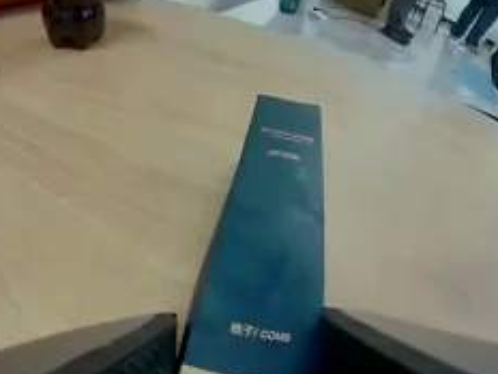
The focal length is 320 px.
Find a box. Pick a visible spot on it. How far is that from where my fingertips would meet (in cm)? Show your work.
Where the fingertips would meet: at (267, 310), depth ≈ 11.0 cm
Box: at (267, 233), depth ≈ 11.2 cm
Ahead = object depth − fingertip depth = 11.2 − 11.0 = 0.2 cm
Right of the fingertips ≈ 0.0 cm
Down from the fingertips ≈ -2.8 cm
Distance = √(ahead² + right² + down²) = √(0.2² + 0.0² + (-2.8)²) = 2.8 cm
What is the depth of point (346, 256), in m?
0.17
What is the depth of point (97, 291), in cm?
12.8
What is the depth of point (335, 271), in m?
0.16
